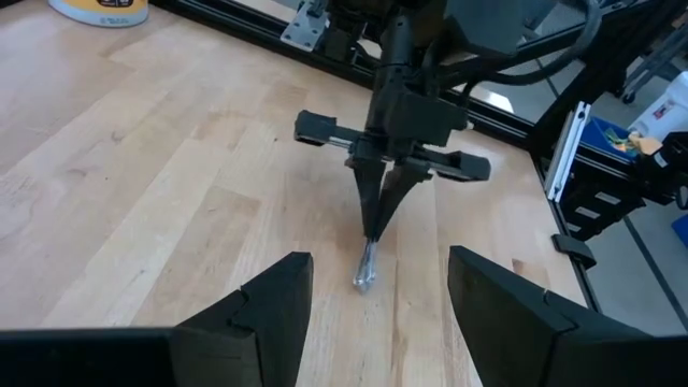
the point at (108,157) distance from viewpoint - 12.1 in
the point at (472,369) range from camera - 11.4 in
front-most of the point at (158,298), the point at (428,165) - the point at (158,298)
the point at (598,347) distance from lens - 2.0 in
depth of the point at (218,190) - 12.7 in
